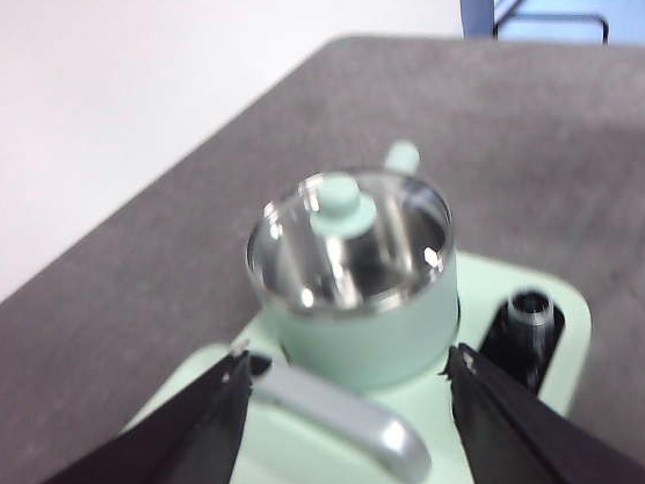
The depth of the steamer located at (364, 329) is 34 cm.
From the viewpoint of this photo, the spot at (399, 12) is 132 cm away.
For the spot at (6, 67) versus the spot at (278, 60), closer to the camera is the spot at (6, 67).
Taking depth into account, the spot at (96, 129) and the steamer located at (364, 329) are 54 cm apart.
